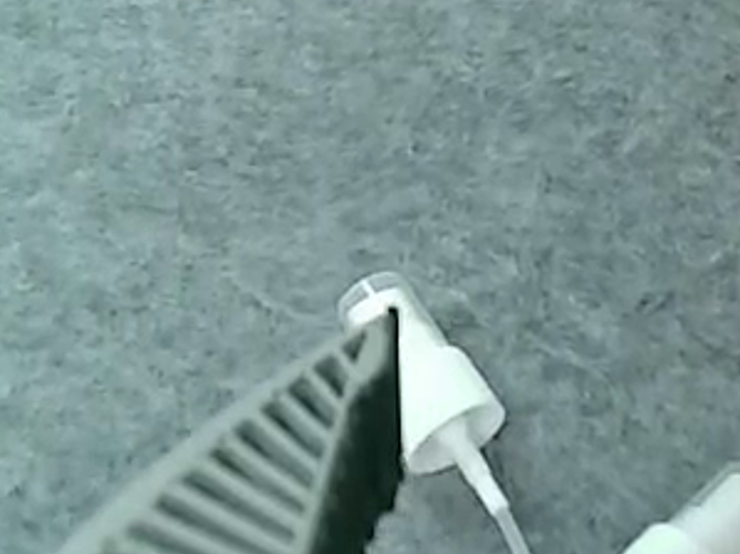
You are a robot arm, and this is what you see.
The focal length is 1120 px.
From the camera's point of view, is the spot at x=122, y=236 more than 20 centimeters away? Yes
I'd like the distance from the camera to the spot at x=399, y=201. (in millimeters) Approximately 335 millimeters.
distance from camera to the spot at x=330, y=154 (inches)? About 13.5 inches.
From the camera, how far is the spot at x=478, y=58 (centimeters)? The spot at x=478, y=58 sits about 37.2 centimeters away.
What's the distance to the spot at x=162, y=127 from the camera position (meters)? It's roughly 0.342 meters from the lens.
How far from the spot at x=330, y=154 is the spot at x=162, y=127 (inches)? It's about 2.0 inches.
